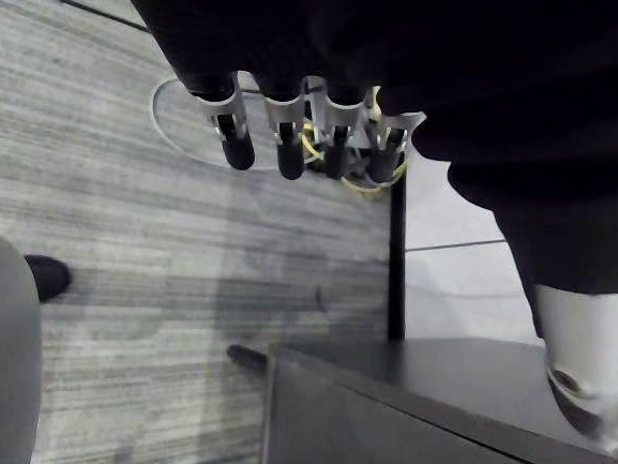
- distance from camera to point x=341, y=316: 77 cm
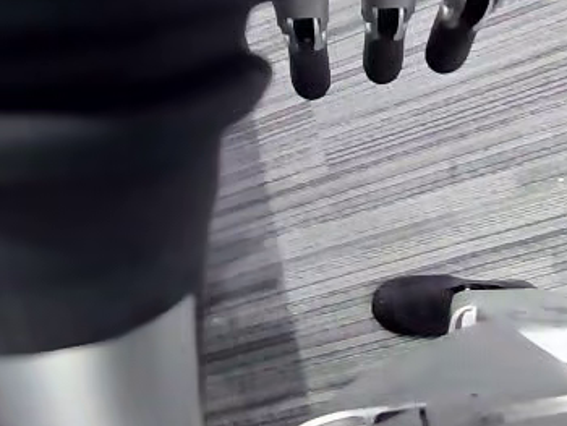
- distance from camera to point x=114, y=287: 7 cm
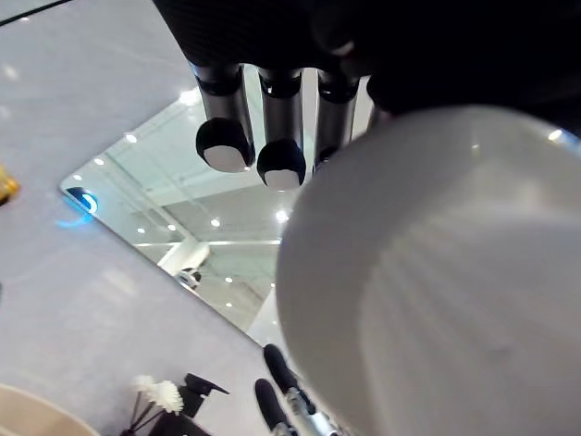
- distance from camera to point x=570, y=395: 6 cm
